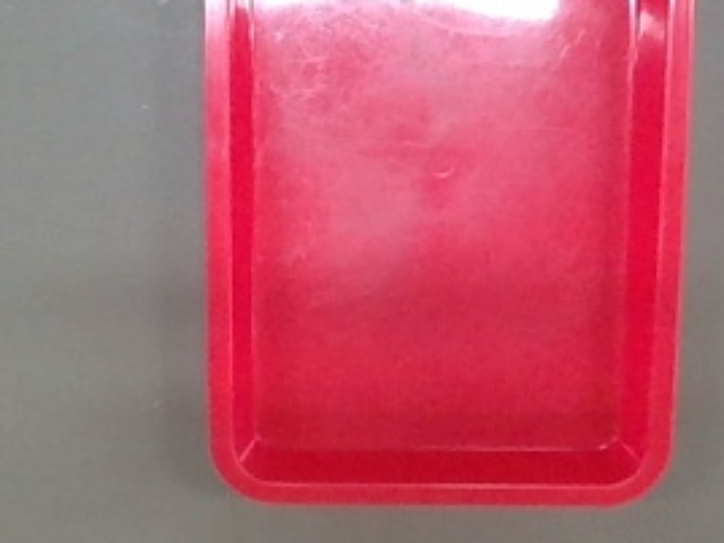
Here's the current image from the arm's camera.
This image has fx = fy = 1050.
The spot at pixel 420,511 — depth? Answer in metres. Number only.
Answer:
0.641
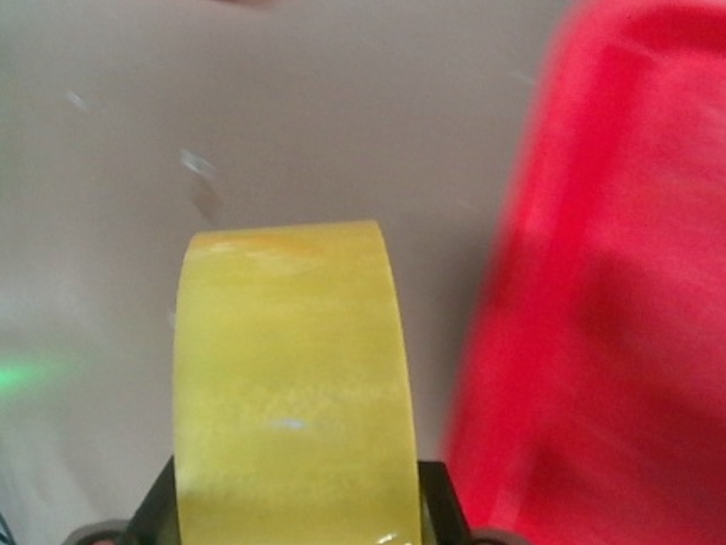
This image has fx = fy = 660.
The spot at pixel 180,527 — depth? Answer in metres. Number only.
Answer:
0.132
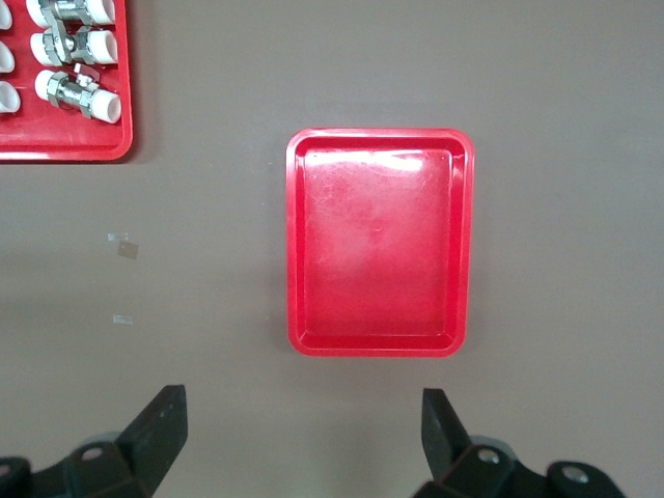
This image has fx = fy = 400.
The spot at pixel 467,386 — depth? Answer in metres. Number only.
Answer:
0.636
